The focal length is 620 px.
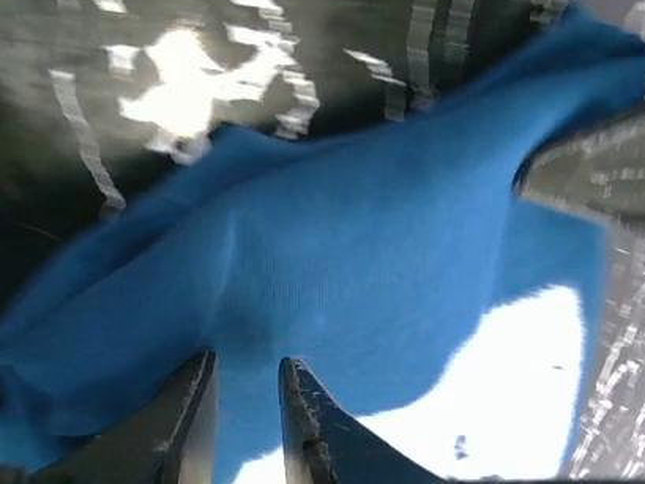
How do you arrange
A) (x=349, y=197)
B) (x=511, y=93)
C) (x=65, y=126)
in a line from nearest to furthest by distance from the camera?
(x=65, y=126) < (x=349, y=197) < (x=511, y=93)

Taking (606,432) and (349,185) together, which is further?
(606,432)

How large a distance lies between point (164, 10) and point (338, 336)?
9.0cm

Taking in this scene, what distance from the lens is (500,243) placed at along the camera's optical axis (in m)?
0.208

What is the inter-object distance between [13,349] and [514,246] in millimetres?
162

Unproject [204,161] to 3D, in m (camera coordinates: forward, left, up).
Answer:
(0.147, 0.028, 0.019)

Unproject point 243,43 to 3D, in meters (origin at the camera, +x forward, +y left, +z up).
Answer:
(0.145, 0.019, 0.046)

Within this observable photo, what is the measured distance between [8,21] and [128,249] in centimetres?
5.2

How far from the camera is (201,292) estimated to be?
0.447ft

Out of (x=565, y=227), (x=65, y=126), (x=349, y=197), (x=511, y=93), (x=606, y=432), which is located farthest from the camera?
(x=606, y=432)

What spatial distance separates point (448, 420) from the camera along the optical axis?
8.55 inches

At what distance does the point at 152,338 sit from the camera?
5.13 inches

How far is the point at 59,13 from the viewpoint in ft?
0.379

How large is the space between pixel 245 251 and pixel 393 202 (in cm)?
4.5

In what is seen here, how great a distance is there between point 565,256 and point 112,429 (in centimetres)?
18.8

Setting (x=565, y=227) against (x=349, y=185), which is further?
(x=565, y=227)

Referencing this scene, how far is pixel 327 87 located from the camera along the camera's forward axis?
16.8 cm

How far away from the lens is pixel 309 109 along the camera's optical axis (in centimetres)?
16.7

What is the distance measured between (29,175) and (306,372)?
0.233 ft

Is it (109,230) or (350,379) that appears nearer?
(109,230)

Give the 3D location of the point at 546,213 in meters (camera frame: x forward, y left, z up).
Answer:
(0.221, -0.076, 0.009)

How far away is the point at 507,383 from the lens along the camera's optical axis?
0.777 ft

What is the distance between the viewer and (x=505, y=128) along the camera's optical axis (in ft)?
0.628
